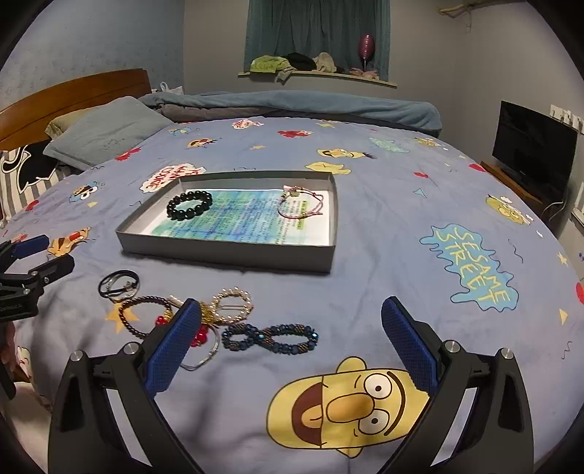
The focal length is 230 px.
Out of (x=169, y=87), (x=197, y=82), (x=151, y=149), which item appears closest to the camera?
(x=151, y=149)

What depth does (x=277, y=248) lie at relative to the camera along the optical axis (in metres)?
0.212

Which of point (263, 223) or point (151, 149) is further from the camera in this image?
point (151, 149)

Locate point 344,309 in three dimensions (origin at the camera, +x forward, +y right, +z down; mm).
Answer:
(187, 48, 62)

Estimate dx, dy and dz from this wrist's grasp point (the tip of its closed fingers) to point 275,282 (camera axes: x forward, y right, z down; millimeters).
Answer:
(87, -14, 6)

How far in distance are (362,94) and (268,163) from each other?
2.036 metres

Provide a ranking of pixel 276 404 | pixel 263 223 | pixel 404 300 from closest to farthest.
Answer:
pixel 276 404
pixel 404 300
pixel 263 223

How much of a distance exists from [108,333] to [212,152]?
55.9 centimetres

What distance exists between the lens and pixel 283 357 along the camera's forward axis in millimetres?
156

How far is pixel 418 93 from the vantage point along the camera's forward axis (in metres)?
1.694

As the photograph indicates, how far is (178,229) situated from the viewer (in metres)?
0.303

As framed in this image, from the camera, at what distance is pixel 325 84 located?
1858mm

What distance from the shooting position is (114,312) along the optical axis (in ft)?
0.601

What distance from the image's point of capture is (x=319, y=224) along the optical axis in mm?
293

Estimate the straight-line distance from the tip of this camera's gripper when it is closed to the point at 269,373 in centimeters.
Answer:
6.9

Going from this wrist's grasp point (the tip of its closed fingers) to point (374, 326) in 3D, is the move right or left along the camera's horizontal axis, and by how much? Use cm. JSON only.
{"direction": "right", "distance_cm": 7.1}

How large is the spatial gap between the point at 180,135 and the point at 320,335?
96.3 centimetres

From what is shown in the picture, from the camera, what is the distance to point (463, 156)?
2.162 feet

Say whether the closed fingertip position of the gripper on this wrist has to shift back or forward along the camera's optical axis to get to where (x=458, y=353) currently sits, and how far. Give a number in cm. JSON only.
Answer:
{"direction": "back", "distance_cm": 7.3}

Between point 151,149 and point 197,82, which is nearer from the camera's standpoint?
point 151,149

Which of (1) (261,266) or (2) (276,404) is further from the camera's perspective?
(1) (261,266)

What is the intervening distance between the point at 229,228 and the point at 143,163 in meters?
0.505

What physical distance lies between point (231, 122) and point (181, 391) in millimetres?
1073

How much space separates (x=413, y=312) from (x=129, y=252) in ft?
1.177

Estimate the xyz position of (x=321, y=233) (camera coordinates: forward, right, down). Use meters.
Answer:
(0.278, 0.040, -0.006)

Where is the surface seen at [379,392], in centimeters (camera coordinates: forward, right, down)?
(12.8, 6.7, 11.4)

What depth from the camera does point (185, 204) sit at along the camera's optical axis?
36.5cm
